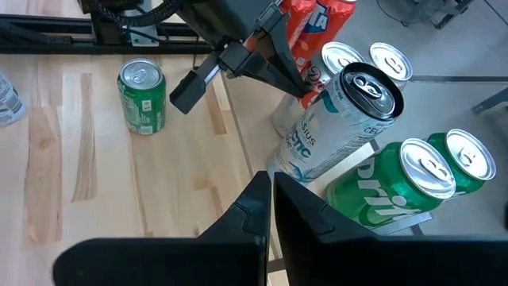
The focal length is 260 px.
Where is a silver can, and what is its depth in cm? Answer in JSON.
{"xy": [359, 106], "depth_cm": 17.8}
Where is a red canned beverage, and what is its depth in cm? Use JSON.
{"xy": [332, 13], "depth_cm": 32.9}
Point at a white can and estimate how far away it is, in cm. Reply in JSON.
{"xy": [13, 107], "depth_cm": 36.8}
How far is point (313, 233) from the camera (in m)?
0.060
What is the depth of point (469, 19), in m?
3.214
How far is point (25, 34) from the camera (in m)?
0.427
